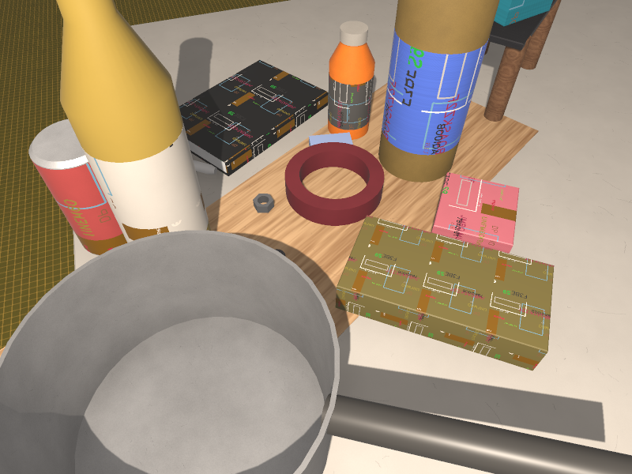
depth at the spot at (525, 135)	59.5 cm
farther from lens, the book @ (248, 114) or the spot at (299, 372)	The book @ (248, 114)
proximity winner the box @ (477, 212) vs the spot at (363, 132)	The box @ (477, 212)
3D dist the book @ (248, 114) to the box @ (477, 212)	29.8 cm
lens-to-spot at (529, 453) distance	22.8 cm
